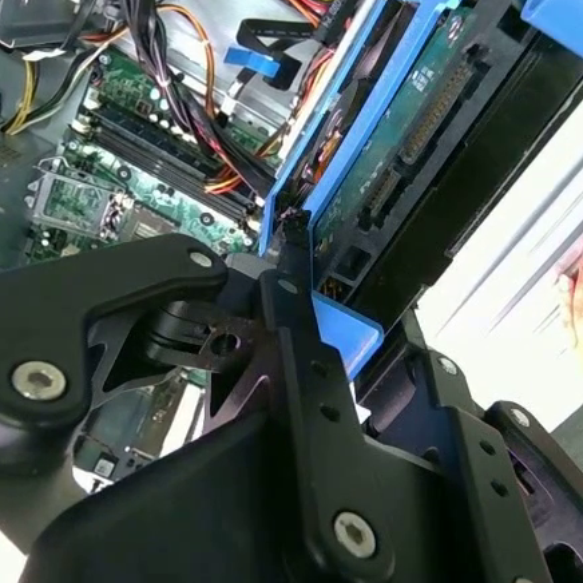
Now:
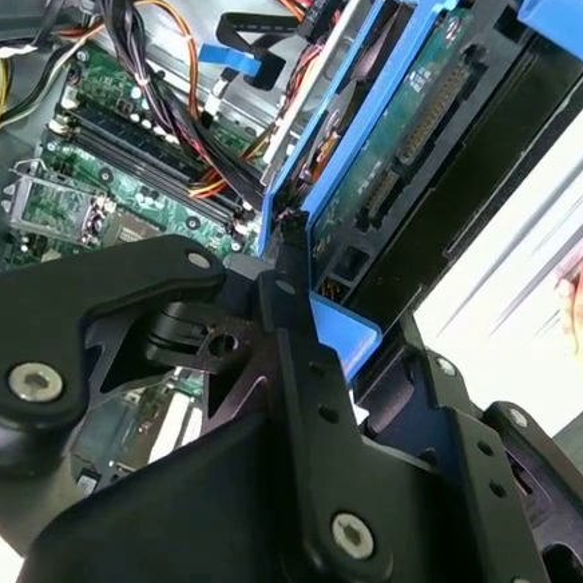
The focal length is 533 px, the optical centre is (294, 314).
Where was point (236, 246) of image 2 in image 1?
[248, 242]
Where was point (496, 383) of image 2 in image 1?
[498, 380]
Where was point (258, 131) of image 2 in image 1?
[271, 131]
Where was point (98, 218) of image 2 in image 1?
[116, 214]
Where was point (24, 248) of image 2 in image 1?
[45, 242]
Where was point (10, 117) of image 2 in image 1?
[34, 117]
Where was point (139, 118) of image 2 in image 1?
[158, 118]
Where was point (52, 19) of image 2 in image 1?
[80, 25]
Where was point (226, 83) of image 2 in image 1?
[242, 85]
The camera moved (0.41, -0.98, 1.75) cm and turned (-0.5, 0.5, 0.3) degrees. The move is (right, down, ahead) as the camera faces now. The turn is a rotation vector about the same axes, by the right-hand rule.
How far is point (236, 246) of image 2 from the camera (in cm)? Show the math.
Match in image 1: (248, 242)
Lens distortion: small
With the camera's turn undone = (248, 242) rotated by (0.5, -0.5, -0.3) degrees = (243, 237)
Shift in y = 237 - 246 = -9 px, too small to triangulate
Depth ≈ 43.1 cm
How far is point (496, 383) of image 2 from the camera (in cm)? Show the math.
Match in image 1: (498, 380)
Lens distortion: small
With the camera's turn undone = (498, 380) rotated by (0.5, -0.5, -0.3) degrees = (493, 374)
Shift in y = 374 - 383 = -9 px, too small to triangulate
Depth ≈ 50.7 cm
